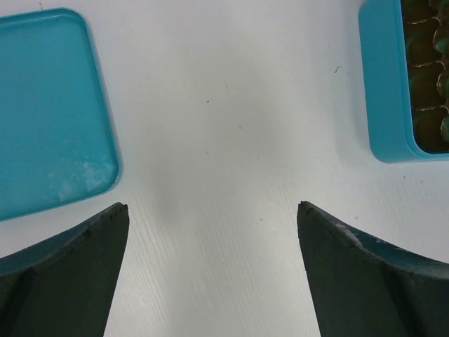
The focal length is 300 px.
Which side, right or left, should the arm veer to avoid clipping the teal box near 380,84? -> Left
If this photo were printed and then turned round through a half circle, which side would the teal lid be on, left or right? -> Right
